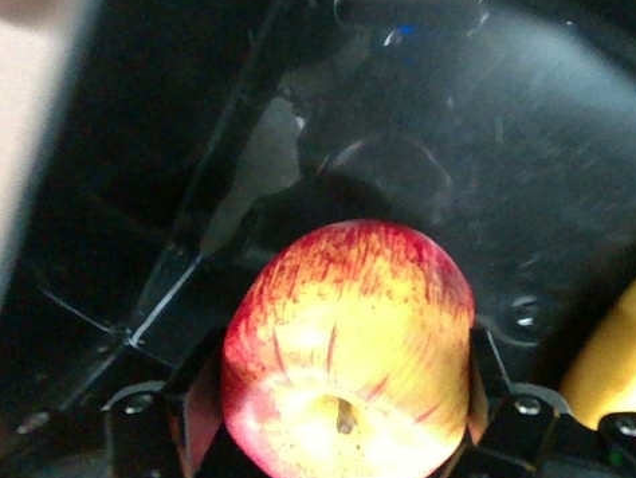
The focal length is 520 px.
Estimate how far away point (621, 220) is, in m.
0.21
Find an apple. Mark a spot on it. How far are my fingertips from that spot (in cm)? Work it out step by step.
Where the fingertips would meet: pixel (347, 367), depth ≈ 16.4 cm
Apple: pixel (344, 367), depth ≈ 11.8 cm
Forward = object depth − fingertip depth = 11.8 − 16.4 = -4.6 cm
Right of the fingertips ≈ 0.2 cm
Down from the fingertips ≈ -1.8 cm
Straight-line distance = √(forward² + right² + down²) = √((-4.6)² + 0.2² + (-1.8)²) = 4.9 cm
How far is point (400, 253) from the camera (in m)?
0.14
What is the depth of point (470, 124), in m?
0.20
